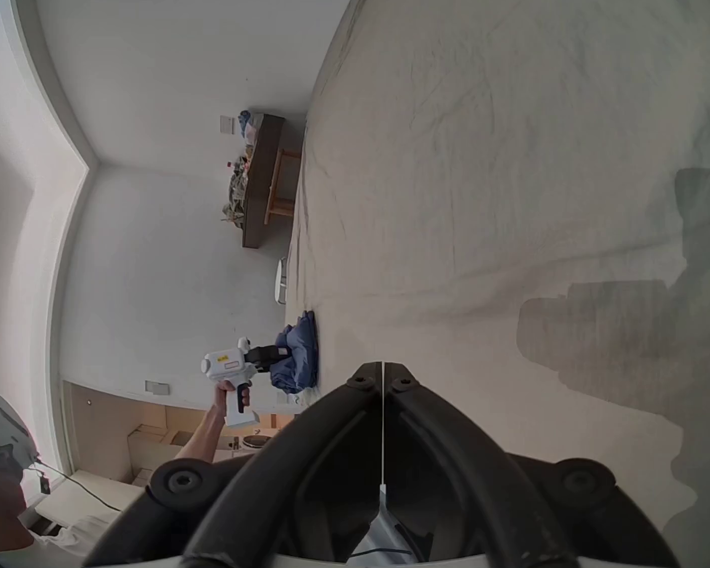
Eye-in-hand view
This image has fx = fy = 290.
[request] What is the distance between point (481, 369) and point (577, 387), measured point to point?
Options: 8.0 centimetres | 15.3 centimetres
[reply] 8.0 centimetres
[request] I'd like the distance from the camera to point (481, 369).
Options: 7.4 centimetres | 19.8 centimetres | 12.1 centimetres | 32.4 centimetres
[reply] 19.8 centimetres
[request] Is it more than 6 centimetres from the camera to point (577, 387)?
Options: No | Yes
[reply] Yes
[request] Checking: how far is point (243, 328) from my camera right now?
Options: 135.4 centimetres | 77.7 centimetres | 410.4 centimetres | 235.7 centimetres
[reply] 235.7 centimetres
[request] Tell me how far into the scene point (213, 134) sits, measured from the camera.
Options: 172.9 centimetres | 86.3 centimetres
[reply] 172.9 centimetres
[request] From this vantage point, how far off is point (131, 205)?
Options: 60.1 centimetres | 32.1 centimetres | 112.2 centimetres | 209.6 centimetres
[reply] 209.6 centimetres
